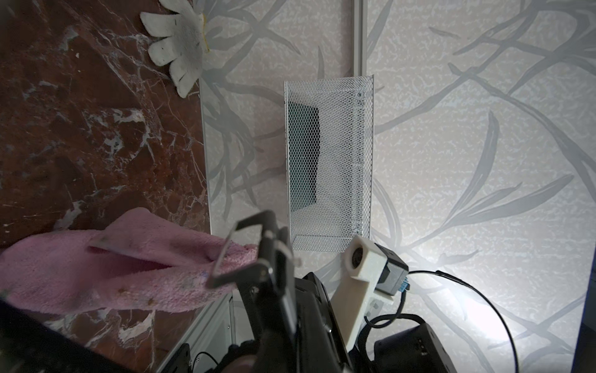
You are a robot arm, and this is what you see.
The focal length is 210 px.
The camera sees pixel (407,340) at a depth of 20.5 cm.
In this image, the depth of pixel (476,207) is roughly 52.8 cm.
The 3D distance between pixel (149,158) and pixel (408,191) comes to 56.4 cm.
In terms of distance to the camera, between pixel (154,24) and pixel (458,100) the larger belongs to pixel (458,100).
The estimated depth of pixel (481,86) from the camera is 49.1 cm.
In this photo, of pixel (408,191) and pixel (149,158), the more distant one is pixel (408,191).
